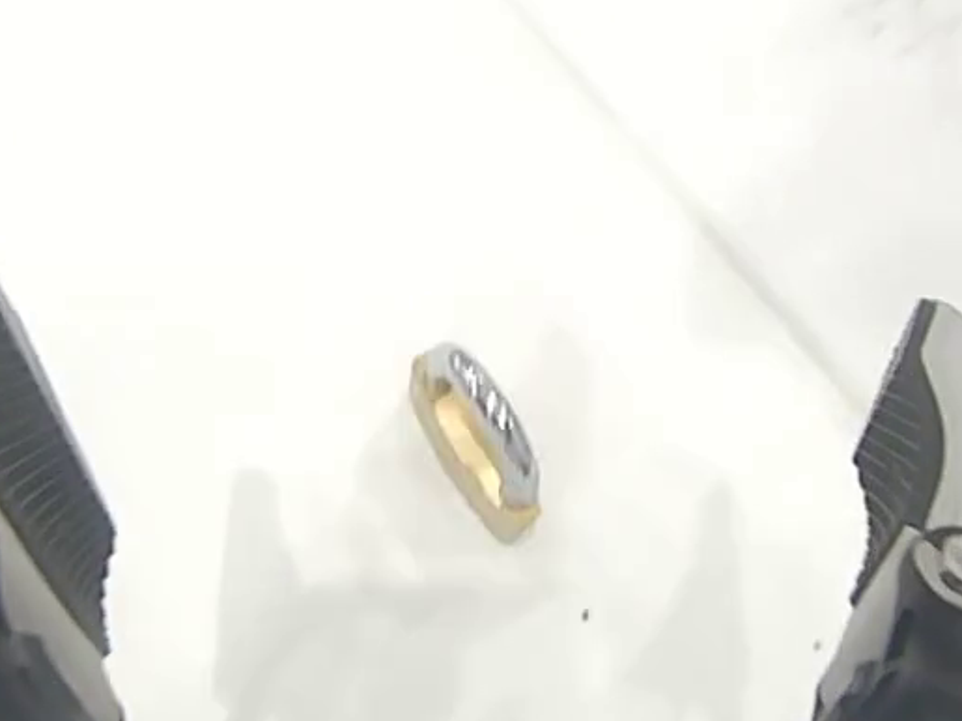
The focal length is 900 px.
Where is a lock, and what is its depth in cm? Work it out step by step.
Position in the image: (477, 438)
Edge pixels: (432, 348), (524, 532)
Size in pixels = √((524 − 432)² + (532 − 348)²) = 206 px
Physical size ≈ 5.1 cm
Distance from the camera = focal length × physical size / size in pixels = 900 × 5.1 / 206 = 22.3 cm
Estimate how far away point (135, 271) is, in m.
0.245
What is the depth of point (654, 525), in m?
0.229
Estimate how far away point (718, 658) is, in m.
0.219
